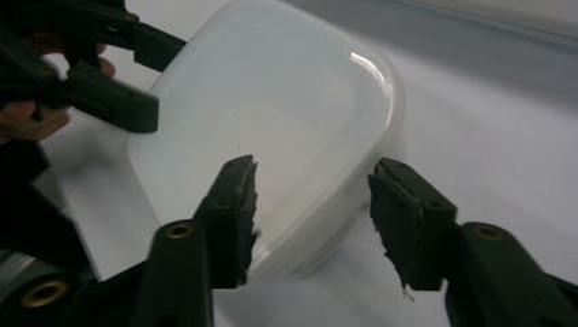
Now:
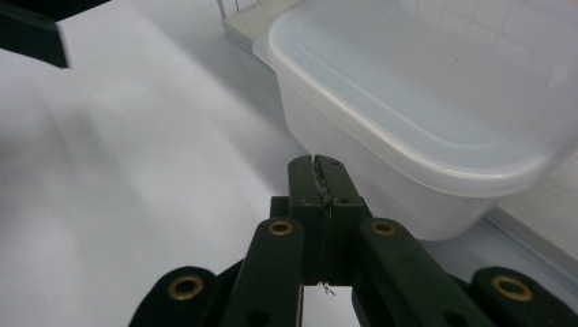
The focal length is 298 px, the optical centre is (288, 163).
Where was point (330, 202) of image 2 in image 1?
on the gripper
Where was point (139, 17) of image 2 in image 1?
out of view
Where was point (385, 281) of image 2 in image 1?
on the gripper
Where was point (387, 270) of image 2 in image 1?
on the gripper
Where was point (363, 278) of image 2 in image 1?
on the gripper
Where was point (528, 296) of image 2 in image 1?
on the gripper
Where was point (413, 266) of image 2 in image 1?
on the gripper
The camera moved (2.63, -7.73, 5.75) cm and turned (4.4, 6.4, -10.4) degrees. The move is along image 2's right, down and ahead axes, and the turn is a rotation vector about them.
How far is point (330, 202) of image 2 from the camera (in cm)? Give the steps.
Match in image 1: it moves with the camera, so can't triangulate
Estimated depth: about 7.9 cm
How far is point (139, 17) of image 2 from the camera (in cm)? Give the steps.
Match in image 1: out of view, so can't triangulate
Estimated depth: about 32.4 cm
